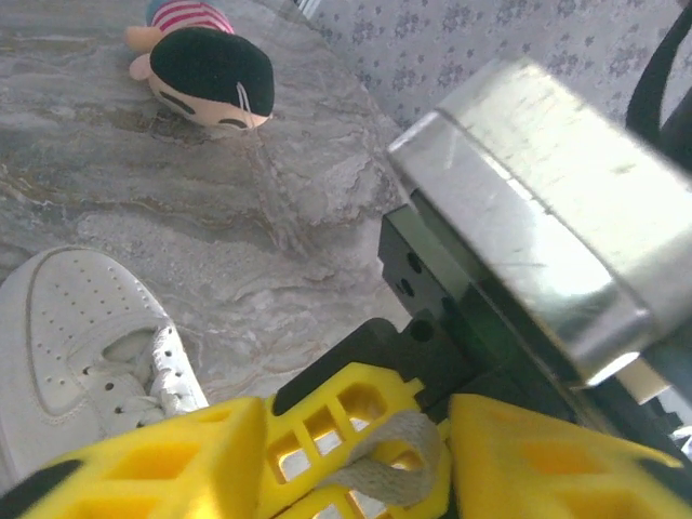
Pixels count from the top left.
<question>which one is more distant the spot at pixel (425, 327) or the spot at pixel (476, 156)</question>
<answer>Farther: the spot at pixel (425, 327)</answer>
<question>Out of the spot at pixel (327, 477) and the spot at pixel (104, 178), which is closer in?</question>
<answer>The spot at pixel (327, 477) is closest.</answer>
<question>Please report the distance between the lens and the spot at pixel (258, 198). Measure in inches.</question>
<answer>Approximately 17.0 in.</answer>
